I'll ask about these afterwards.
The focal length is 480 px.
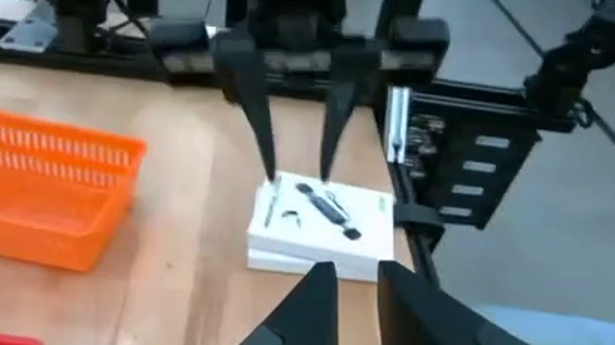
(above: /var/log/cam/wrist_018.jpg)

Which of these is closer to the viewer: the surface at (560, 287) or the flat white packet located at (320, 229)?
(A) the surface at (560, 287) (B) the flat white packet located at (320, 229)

(B) the flat white packet located at (320, 229)

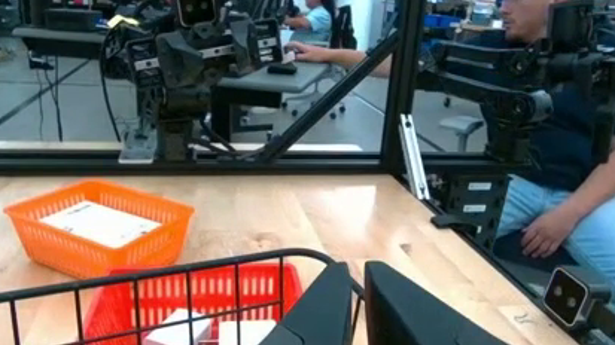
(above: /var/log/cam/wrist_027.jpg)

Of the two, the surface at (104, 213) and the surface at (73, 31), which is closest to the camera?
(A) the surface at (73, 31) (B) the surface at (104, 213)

(B) the surface at (104, 213)

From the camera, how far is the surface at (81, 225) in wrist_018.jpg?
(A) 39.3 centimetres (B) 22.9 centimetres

(A) 39.3 centimetres

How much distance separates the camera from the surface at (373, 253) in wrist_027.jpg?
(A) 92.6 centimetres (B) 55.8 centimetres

(B) 55.8 centimetres

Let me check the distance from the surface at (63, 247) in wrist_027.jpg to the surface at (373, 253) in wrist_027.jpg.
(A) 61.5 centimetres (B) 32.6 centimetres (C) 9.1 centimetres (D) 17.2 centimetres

(B) 32.6 centimetres

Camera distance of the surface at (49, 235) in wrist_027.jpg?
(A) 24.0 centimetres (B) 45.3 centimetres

(B) 45.3 centimetres

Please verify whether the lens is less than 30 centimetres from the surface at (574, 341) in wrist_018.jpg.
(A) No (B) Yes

(A) No

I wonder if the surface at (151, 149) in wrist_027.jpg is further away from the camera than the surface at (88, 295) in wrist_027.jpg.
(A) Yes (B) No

(A) Yes

